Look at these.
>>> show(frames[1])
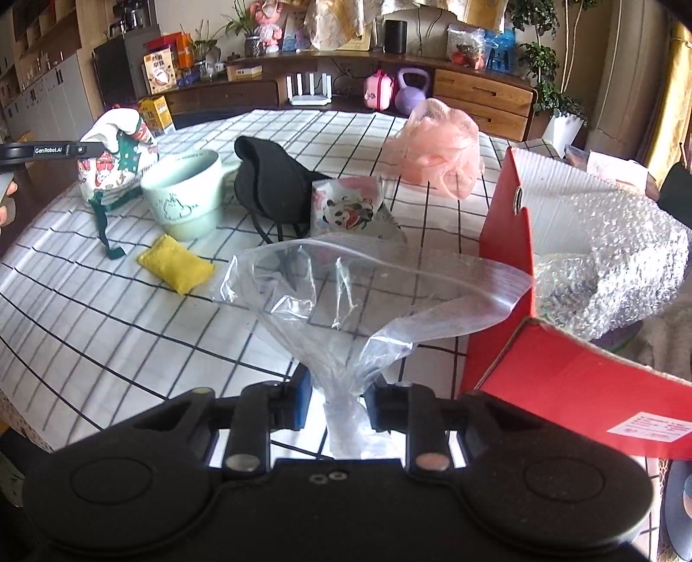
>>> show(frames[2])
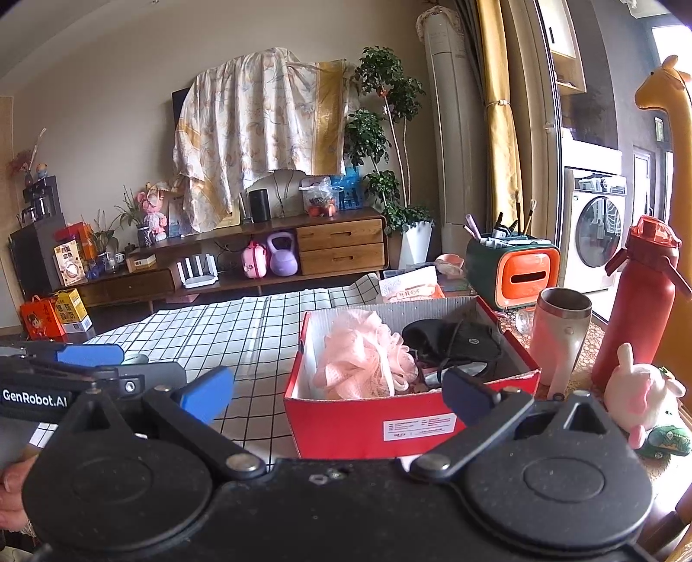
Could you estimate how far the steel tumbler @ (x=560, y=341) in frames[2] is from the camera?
~34.5 cm

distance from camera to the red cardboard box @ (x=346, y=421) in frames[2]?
~31.0 cm

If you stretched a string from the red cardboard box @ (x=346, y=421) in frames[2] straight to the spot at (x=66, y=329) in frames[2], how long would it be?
~256.8 cm

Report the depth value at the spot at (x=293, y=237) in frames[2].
~187.4 cm

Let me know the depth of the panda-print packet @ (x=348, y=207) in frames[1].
~31.5 cm

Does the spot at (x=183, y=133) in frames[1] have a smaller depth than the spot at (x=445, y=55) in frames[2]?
yes

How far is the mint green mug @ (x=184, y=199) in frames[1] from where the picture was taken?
~26.7 cm

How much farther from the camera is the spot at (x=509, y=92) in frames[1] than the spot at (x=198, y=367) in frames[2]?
60.3 cm

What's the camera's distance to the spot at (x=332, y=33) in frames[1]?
~136.7 cm

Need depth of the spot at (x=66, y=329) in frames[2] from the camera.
~179.0 cm

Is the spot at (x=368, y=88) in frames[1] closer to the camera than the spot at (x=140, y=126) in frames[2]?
yes

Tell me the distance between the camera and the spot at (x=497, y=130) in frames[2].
~139.7 cm

